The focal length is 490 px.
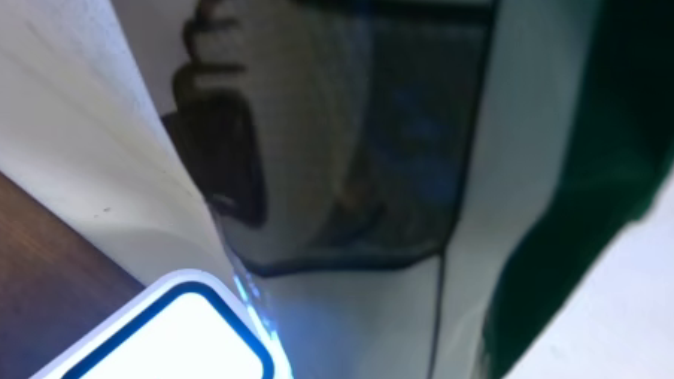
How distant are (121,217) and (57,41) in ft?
0.36

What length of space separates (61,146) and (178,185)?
0.07 meters

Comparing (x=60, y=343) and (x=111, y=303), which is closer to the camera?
(x=60, y=343)

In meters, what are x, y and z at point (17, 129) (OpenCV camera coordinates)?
(-0.186, -0.035, 0.304)

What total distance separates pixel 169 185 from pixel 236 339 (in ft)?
0.32

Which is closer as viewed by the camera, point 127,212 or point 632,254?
point 632,254

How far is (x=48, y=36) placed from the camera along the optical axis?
0.26 meters

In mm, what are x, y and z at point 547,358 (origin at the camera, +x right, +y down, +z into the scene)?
(127, 102, 276)

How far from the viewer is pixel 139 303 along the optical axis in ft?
0.82

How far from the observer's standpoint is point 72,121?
0.29m

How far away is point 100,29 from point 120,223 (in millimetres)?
126

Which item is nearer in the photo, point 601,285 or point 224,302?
point 601,285

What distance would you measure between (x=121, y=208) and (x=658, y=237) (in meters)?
0.30

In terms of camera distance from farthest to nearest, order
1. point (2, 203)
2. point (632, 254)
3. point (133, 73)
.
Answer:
point (2, 203) > point (133, 73) > point (632, 254)

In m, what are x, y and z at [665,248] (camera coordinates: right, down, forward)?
(0.157, 0.028, 0.215)

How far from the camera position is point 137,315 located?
0.815ft

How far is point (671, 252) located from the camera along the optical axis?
0.706ft

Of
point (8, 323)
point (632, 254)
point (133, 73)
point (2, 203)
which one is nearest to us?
point (632, 254)

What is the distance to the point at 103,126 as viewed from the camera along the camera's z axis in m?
0.28

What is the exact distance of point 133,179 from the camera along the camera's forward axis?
0.30 metres

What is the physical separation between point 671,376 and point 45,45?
15.17 inches

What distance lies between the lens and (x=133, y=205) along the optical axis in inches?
12.21

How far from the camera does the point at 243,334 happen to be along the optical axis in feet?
0.88
